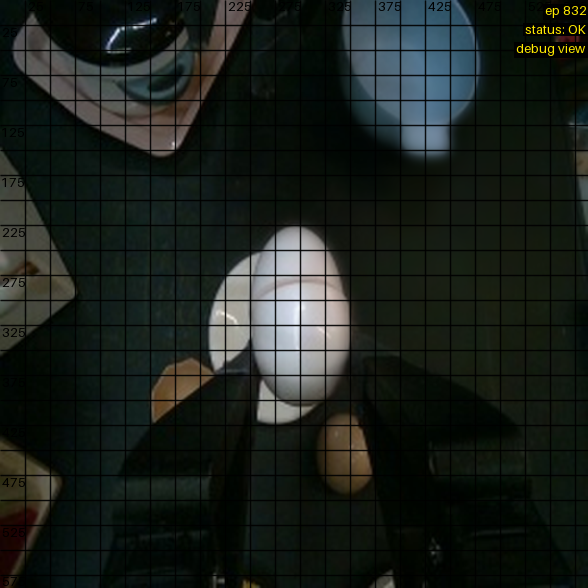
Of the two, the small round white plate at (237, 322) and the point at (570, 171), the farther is the point at (570, 171).
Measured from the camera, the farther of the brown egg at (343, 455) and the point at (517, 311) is the point at (517, 311).
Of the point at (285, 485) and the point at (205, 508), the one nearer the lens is the point at (205, 508).
